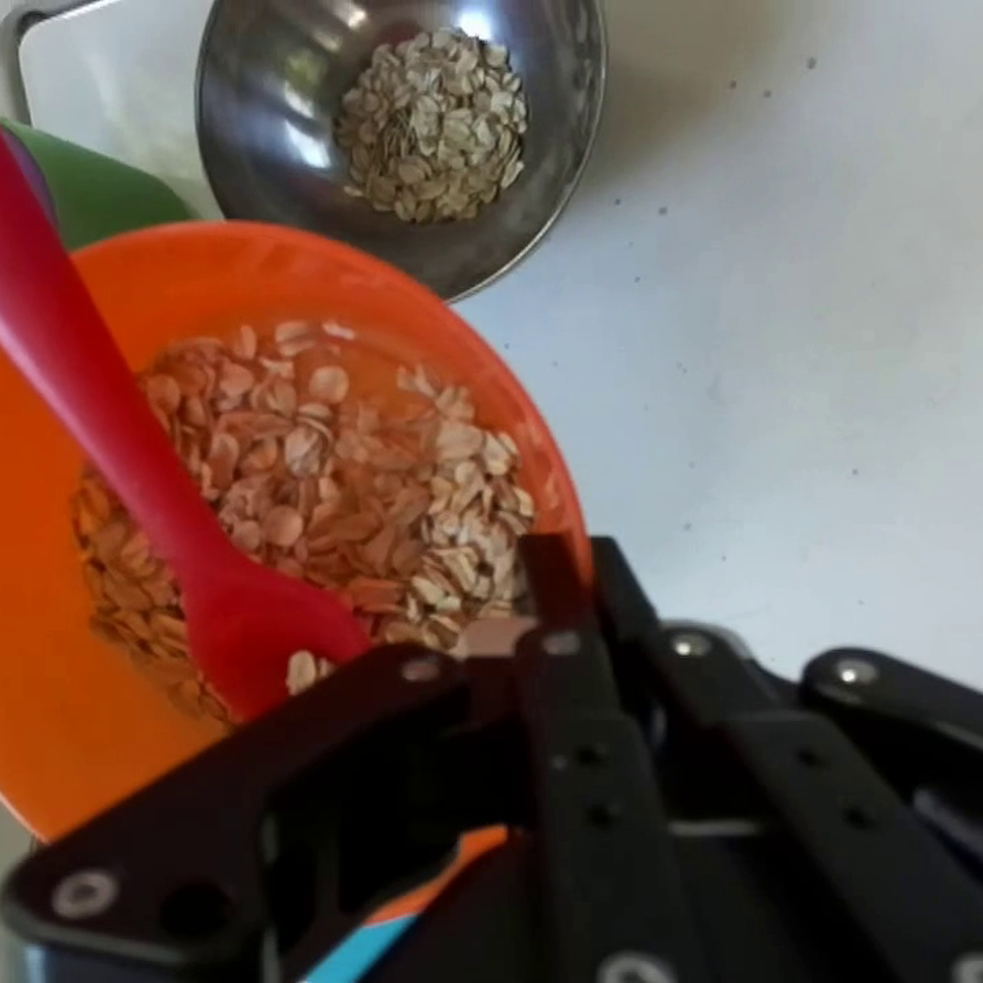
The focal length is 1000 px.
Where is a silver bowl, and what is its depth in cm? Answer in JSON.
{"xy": [284, 45], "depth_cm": 31.1}
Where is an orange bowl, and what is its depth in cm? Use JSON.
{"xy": [73, 732], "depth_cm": 19.1}
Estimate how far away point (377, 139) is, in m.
0.331
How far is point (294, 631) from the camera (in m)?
0.173
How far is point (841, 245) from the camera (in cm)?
30.1
